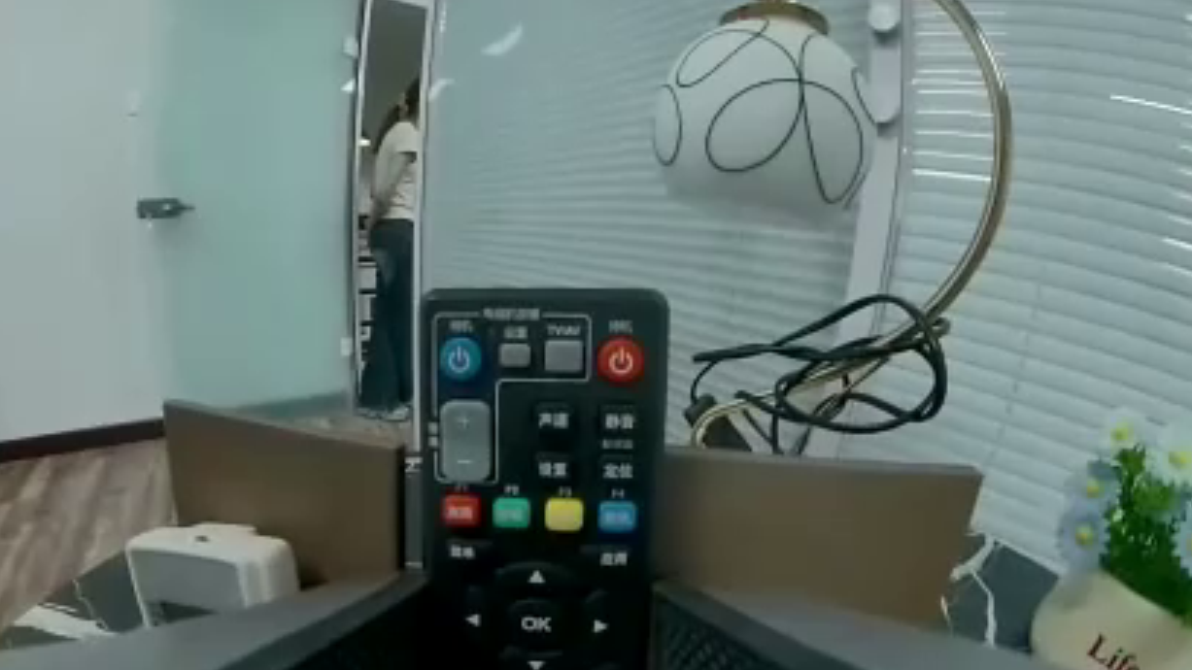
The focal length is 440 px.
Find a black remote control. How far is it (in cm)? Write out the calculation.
Pixel: (543, 388)
Opposite edges: (427, 555), (649, 562)
Size in pixels = √((649 - 427)² + (562 - 555)²) = 222 px
Physical size ≈ 4.6 cm
Depth = focal length · physical size / size in pixels = 440 · 4.6 / 222 = 9.1 cm
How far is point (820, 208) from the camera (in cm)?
20.1
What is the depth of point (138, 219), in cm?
137.1
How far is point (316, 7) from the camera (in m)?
1.497
